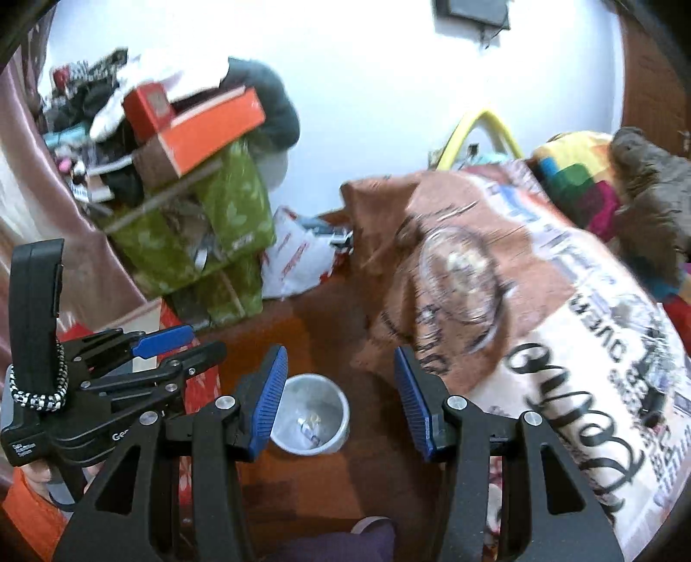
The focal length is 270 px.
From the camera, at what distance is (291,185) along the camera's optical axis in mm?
1055

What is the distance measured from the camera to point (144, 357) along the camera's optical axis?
0.515ft

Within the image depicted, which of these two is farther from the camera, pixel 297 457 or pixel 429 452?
pixel 297 457

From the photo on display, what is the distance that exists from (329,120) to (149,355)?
1.021 meters

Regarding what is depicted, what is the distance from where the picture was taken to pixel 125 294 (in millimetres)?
579

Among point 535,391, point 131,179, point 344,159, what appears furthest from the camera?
point 344,159

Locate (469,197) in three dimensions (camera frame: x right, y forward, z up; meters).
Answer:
(0.221, 0.388, 0.148)

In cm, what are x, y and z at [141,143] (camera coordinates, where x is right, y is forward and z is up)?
(-41.1, 38.5, 30.0)

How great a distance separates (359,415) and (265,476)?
31.9cm

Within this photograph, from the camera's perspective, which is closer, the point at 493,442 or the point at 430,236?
the point at 493,442

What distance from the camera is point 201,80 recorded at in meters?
0.391

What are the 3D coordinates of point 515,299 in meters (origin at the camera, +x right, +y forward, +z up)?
(0.227, 0.283, -0.017)

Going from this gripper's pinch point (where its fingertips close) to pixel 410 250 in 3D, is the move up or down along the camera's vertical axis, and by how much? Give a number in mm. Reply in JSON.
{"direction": "up", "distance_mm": 87}

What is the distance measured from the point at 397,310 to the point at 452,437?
11.72 inches

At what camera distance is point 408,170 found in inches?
44.70

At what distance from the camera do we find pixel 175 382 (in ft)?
0.400

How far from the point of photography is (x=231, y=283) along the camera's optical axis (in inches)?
32.65

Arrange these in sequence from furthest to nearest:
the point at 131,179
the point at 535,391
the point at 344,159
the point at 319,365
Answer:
the point at 344,159, the point at 319,365, the point at 131,179, the point at 535,391

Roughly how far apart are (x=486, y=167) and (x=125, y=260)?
3.156 feet

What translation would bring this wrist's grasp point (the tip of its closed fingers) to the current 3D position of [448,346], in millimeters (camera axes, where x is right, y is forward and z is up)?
(145, 191, -42)

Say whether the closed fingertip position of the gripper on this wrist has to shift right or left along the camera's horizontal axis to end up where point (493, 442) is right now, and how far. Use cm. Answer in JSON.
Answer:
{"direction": "right", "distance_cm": 4.6}

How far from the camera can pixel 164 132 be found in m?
0.326

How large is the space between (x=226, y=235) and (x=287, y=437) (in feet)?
1.734

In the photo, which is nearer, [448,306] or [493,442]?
[493,442]

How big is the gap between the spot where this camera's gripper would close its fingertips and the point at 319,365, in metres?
0.693

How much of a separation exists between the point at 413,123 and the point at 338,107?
1.123 feet

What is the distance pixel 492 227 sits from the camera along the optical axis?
0.344m
